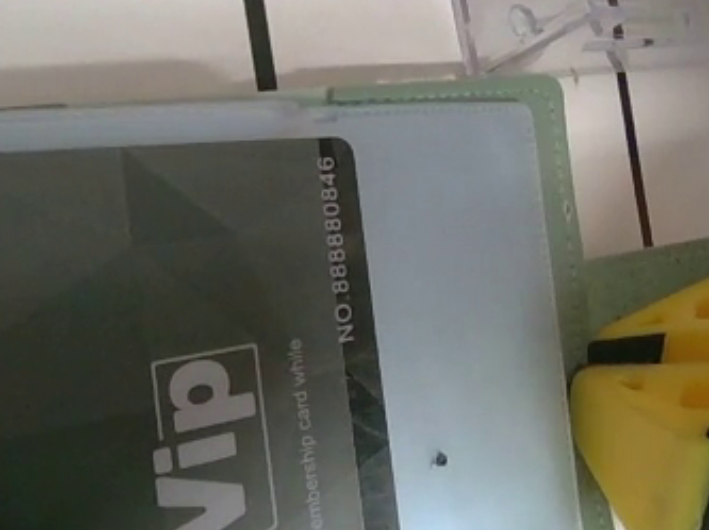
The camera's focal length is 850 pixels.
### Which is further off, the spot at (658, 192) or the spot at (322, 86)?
spot at (658, 192)

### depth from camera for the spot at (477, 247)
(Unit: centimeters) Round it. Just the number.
15

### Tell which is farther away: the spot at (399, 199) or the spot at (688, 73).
spot at (688, 73)

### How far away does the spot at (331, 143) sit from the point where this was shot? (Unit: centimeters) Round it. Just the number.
13

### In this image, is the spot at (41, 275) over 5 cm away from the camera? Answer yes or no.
yes

